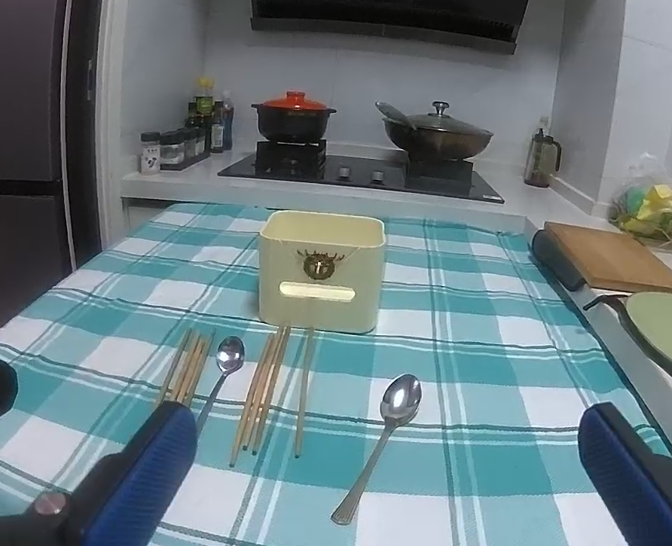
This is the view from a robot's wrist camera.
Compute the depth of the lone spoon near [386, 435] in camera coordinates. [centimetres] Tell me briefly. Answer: The lone spoon near [386, 435] is at a depth of 43.0 cm.
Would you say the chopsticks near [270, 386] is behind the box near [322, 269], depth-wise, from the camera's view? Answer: No
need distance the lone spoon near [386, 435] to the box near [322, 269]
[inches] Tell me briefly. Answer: The lone spoon near [386, 435] and the box near [322, 269] sit about 8.9 in from each other.
